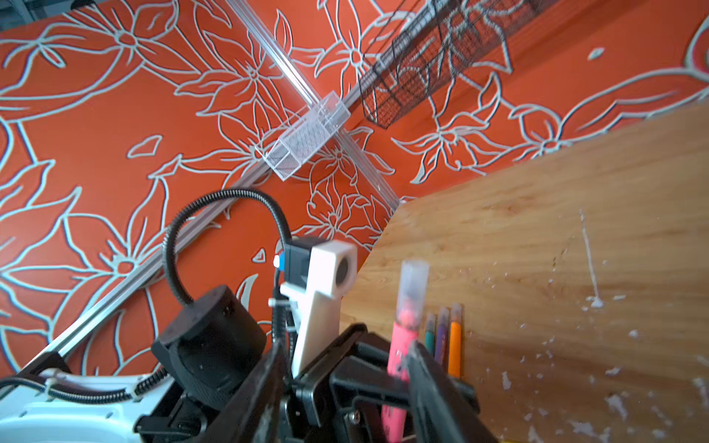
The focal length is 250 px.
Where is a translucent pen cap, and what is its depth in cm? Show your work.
Pixel: (414, 268)
Endpoints: (407, 328), (416, 260)
Size in the image = sqrt((416 - 407)**2 + (328 - 260)**2) = 69 px
True size ~ 3.7 cm
Distance = focal length * true size / size in the image = 250 * 3.7 / 69 = 13.4 cm
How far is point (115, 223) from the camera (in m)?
0.540
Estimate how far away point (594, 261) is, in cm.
33.2
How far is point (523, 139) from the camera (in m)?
0.598
